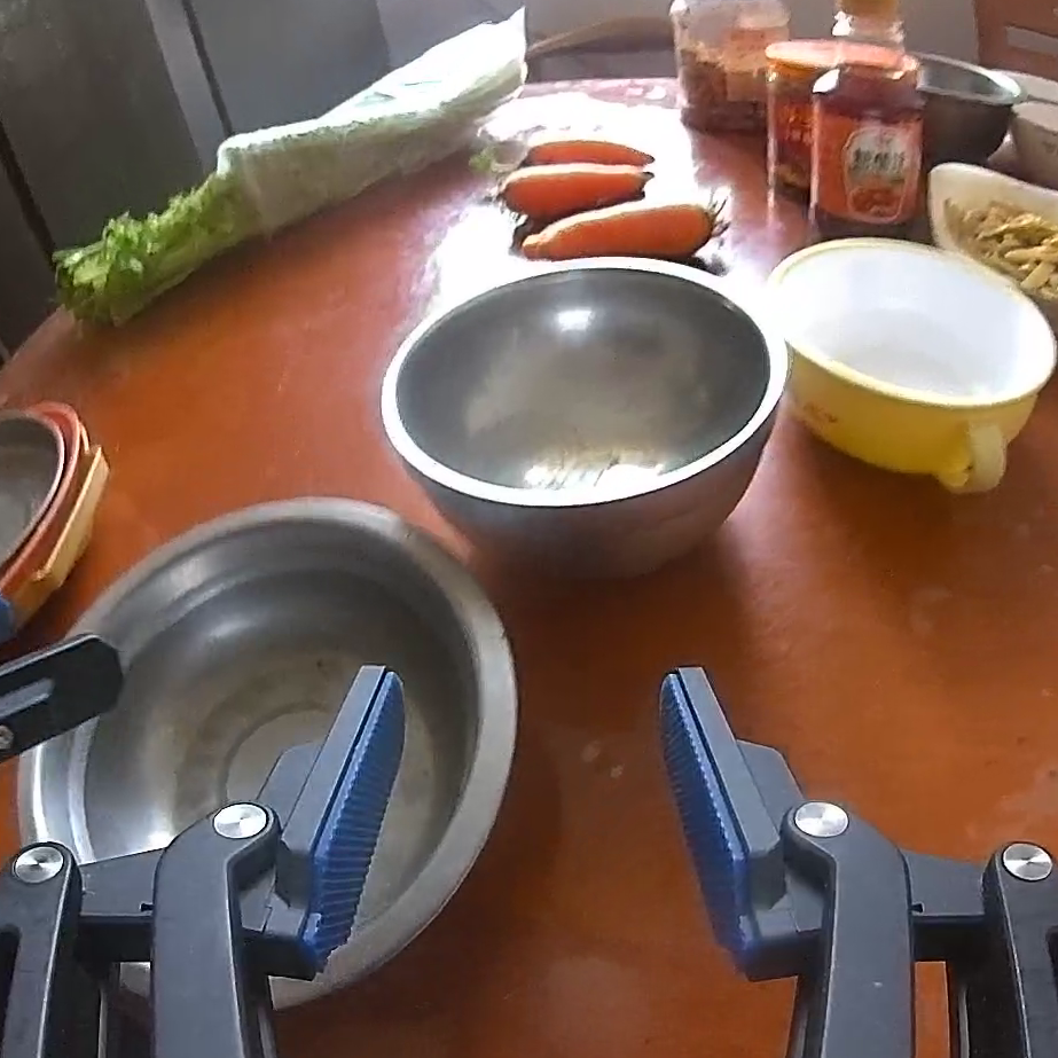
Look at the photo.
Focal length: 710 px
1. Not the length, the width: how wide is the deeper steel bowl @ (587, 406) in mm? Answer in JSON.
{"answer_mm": 106}
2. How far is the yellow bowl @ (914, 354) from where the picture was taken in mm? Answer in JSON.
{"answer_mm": 260}
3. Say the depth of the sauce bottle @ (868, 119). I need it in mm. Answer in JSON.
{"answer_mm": 291}
